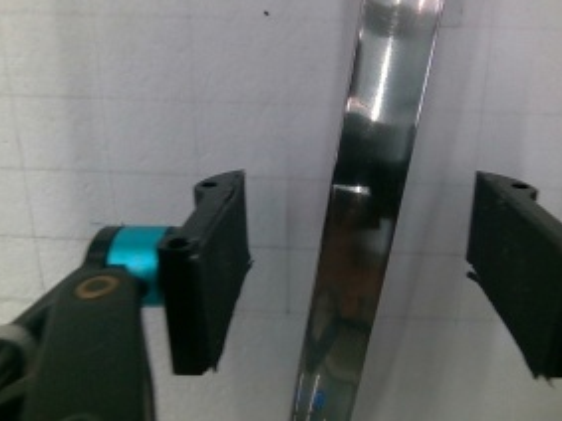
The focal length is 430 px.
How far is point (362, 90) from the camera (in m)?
0.095
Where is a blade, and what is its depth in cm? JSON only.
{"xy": [400, 4], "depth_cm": 8.9}
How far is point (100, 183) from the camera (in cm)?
11.6
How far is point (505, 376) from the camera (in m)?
0.130
